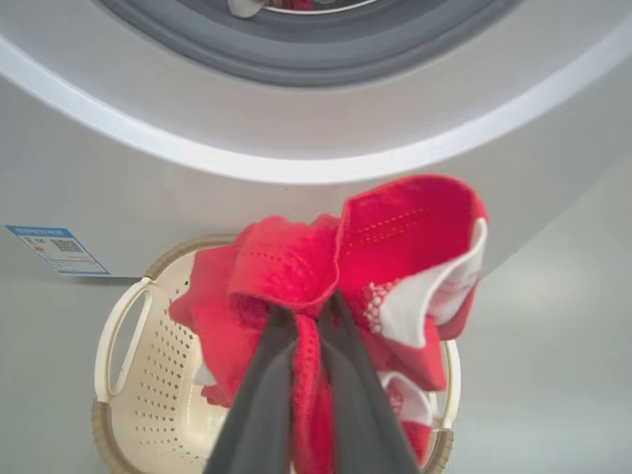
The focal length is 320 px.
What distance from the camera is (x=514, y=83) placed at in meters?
0.23

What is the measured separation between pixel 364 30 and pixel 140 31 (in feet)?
0.45

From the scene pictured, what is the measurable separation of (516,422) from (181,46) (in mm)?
596

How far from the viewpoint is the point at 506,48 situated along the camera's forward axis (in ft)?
0.69

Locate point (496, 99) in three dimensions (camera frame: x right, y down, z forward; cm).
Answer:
(13.0, -9.9, 23.5)

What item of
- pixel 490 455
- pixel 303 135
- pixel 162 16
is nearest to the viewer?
pixel 162 16

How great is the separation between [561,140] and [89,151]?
0.38 m

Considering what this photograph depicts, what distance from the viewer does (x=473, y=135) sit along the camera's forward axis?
0.25 metres

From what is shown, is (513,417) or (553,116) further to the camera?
(513,417)

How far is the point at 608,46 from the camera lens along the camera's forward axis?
0.652 ft

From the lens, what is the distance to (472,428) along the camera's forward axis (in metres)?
0.42

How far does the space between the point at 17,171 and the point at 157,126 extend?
0.475ft

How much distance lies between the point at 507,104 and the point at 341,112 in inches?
4.70

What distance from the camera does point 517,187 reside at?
30.6 cm

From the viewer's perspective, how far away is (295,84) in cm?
22.9

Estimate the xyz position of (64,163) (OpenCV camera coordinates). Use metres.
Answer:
(-0.210, -0.062, 0.260)

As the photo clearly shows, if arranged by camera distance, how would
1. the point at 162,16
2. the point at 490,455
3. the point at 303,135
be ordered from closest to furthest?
the point at 162,16, the point at 303,135, the point at 490,455

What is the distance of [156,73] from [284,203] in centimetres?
14.0

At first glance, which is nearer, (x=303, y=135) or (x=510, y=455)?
(x=303, y=135)

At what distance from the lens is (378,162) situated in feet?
0.90

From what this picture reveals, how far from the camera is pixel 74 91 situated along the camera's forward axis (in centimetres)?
21.3

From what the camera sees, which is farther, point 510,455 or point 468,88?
point 510,455

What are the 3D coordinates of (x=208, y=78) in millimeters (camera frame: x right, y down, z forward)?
(-74, -109, 220)
